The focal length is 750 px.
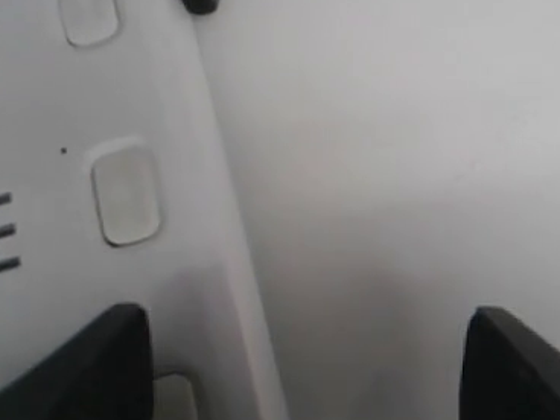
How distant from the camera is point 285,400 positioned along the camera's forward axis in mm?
148

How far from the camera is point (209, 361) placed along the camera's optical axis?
12.8 centimetres

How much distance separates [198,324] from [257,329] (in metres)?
0.013

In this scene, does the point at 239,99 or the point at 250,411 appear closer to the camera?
the point at 250,411

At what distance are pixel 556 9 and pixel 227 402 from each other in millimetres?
107

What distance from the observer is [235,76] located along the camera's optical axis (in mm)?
169

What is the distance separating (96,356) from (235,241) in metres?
0.050

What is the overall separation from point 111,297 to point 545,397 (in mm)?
76

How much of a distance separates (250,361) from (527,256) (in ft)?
0.196

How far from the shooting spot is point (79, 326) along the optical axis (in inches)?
5.21

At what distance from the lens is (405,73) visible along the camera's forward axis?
0.163 m

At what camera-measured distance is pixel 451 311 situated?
0.148 metres

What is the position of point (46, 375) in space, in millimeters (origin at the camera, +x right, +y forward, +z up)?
(-28, 93, -20)

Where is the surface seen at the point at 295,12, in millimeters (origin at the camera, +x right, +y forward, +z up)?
(4, 171, 45)

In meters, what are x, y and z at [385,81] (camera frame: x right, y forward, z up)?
(0.023, 0.163, 0.028)

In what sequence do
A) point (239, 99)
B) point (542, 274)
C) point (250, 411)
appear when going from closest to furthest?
point (250, 411), point (542, 274), point (239, 99)

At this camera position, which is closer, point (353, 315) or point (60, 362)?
point (60, 362)

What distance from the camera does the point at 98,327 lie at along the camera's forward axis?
10.7cm

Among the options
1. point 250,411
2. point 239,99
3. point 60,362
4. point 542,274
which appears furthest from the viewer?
point 239,99

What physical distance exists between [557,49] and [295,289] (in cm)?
7.5

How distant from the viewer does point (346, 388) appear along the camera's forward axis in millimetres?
148

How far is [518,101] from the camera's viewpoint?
0.157m

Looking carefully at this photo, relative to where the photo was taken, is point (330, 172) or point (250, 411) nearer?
point (250, 411)
